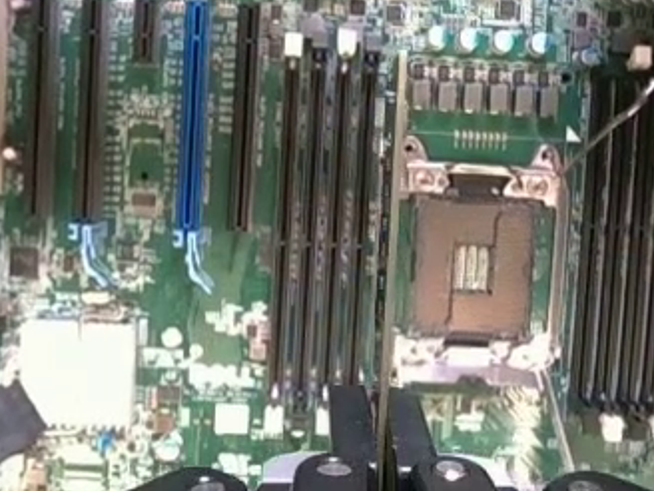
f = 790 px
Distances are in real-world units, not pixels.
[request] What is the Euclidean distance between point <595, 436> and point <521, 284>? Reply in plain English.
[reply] approx 0.070 m
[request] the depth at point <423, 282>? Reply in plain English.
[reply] Close to 0.322 m.
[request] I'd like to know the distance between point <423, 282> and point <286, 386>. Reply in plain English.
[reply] It's about 0.070 m.
